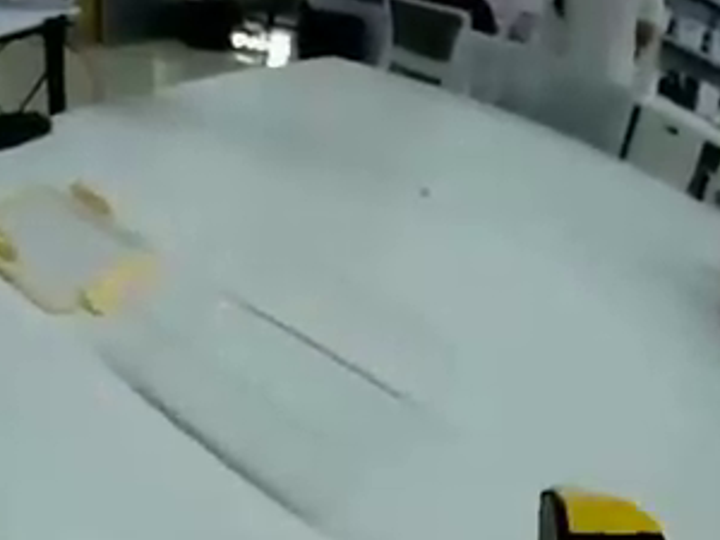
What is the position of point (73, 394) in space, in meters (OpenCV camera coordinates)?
(-0.164, 0.075, 0.256)

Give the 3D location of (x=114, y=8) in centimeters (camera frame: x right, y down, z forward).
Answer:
(-227.6, -262.9, 410.2)

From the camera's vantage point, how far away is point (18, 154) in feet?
1.611

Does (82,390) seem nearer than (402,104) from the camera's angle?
Yes

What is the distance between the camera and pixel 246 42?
15.139 ft

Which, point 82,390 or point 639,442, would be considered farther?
point 639,442

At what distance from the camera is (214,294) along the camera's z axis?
36.1 cm

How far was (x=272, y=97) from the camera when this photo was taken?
0.809m

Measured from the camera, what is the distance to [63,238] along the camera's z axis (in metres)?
0.374

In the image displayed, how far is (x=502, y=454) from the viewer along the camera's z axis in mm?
295

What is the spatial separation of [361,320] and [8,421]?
248 millimetres

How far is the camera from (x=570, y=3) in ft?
6.783

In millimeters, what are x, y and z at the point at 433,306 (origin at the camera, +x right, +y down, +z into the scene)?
(59, 28, 405)

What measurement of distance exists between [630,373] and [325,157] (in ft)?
1.385

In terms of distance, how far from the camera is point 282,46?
4.544 m

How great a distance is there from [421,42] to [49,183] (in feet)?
6.758

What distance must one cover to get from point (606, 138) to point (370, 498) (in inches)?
40.06

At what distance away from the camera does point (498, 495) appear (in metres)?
0.269

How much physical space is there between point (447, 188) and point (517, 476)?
0.395 m

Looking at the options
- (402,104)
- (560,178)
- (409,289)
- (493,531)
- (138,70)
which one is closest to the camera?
(493,531)

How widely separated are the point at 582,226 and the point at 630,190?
11.30 inches

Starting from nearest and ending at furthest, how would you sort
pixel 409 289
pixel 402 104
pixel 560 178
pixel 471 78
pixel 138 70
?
pixel 409 289 < pixel 560 178 < pixel 402 104 < pixel 471 78 < pixel 138 70
